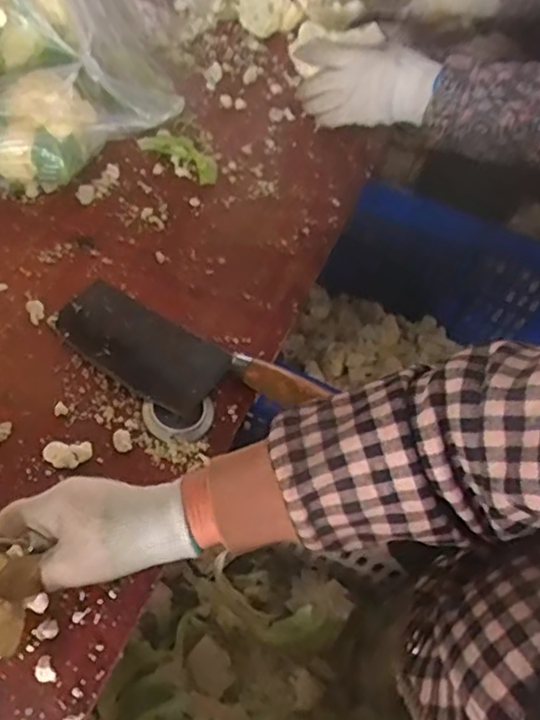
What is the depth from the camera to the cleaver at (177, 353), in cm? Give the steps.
Edge pixels: (86, 287), (327, 398)
Physical size parallel to the image plane ≈ 24.8 cm
Size in the image = √((327 - 86)² + (398 - 287)²) = 265 px
Focal length ≈ 630 px
Distance from the camera = focal length × physical size / size in the image = 630 × 24.8 / 265 = 59.0 cm
